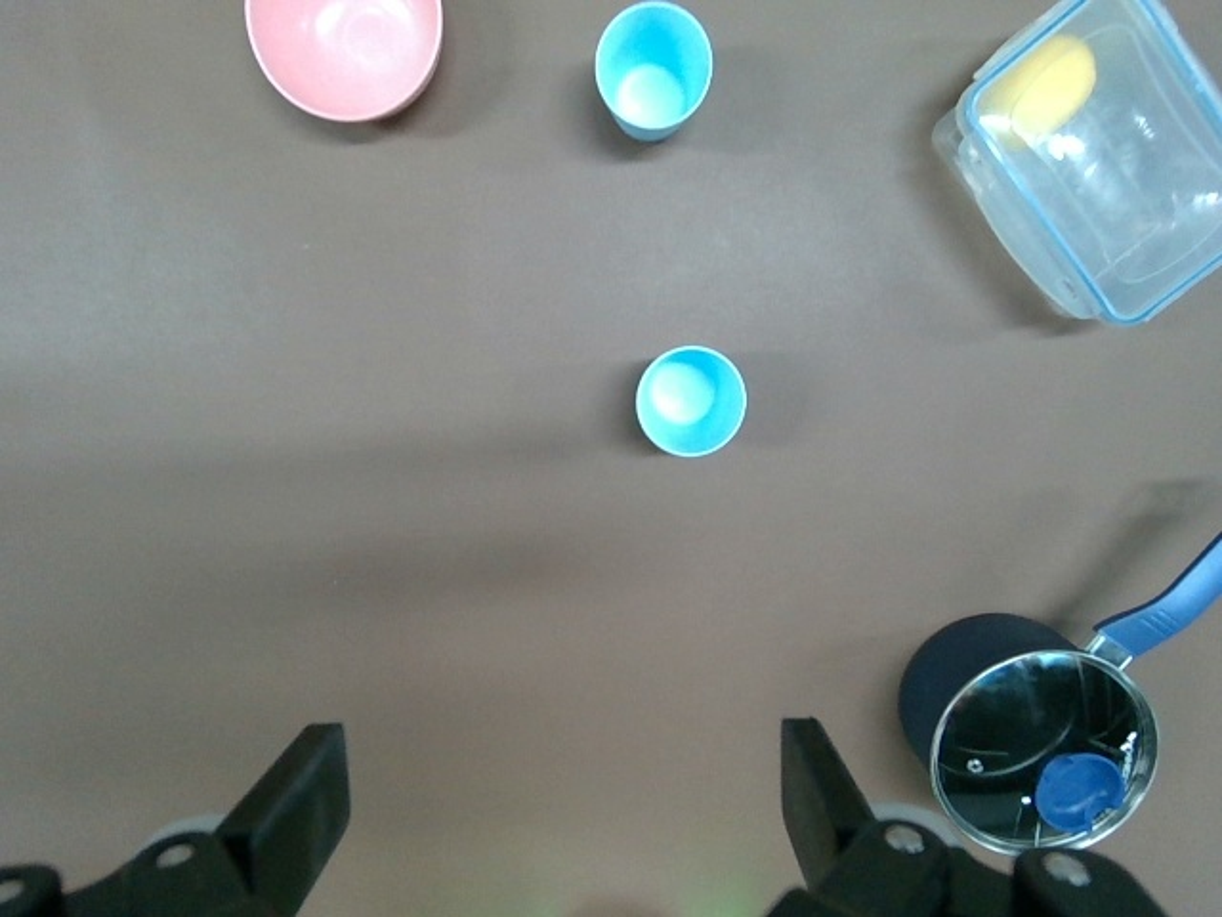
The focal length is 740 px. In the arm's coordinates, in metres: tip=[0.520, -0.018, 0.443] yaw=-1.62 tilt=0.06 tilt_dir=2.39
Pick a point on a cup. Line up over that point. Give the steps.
Cup: pixel (690, 392)
Going straight down, the gripper lands at: (618, 446)
Error right in the image: about 0.056 m
Error up in the image: about 0.044 m
Image right, in the arm's axes = (cos(yaw), sin(yaw)) = (cos(-1.62), sin(-1.62)) = (-0.049, -0.999)
Image up, in the arm's axes = (-sin(yaw), cos(yaw)) = (0.999, -0.049)
Move = error right * image right + error up * image up = 0.056 * (-0.049, -0.999) + 0.044 * (0.999, -0.049) = (0.041, -0.058) m
Target = tip + move = (0.520, -0.018) + (0.041, -0.058) = (0.561, -0.076) m
Distance to move = sqrt(0.041^2 + (-0.058)^2) = 0.071 m
Lined up already (within 0.02 m)? 0.071 >= 0.02, so no
